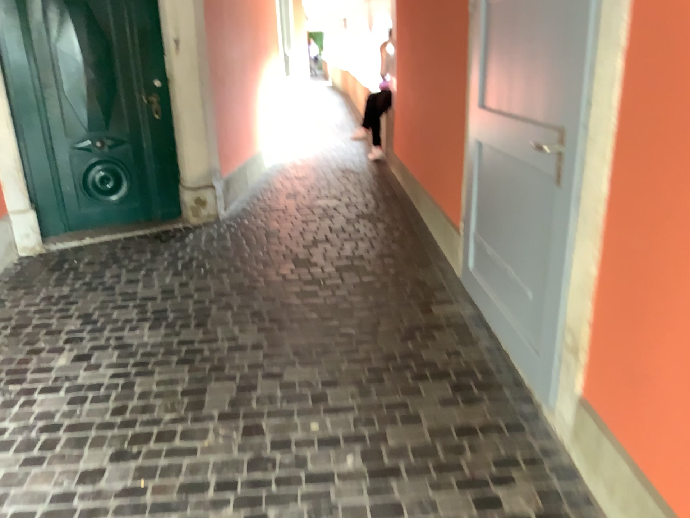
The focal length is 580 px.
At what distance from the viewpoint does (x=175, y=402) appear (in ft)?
7.97

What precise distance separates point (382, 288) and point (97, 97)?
8.51 ft

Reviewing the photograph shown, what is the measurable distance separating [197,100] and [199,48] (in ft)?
1.22

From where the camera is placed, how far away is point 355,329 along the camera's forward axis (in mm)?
3004

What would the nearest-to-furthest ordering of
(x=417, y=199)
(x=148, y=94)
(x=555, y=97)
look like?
(x=555, y=97) → (x=148, y=94) → (x=417, y=199)

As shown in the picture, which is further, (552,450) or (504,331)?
(504,331)

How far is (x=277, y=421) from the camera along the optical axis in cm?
230

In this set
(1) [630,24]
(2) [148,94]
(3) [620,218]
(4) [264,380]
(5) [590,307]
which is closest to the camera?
(1) [630,24]

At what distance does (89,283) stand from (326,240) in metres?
1.64

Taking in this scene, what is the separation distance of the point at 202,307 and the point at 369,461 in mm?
1581

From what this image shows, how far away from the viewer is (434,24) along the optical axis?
164 inches

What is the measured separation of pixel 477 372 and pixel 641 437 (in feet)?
3.29

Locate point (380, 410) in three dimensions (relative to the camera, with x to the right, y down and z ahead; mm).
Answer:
(167, 616, 2357)

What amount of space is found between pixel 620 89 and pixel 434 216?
2.67m

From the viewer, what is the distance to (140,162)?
14.9 feet

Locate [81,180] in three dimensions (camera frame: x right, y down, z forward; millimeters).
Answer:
(-1966, -597, 4391)

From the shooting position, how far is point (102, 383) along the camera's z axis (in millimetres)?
2572

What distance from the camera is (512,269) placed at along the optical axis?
258cm

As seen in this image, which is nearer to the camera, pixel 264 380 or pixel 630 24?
pixel 630 24

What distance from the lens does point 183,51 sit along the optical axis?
4.25 metres

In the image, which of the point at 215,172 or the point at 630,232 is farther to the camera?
the point at 215,172

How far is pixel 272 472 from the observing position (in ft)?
6.63

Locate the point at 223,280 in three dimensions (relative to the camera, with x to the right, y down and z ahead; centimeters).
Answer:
(-73, 13, 366)
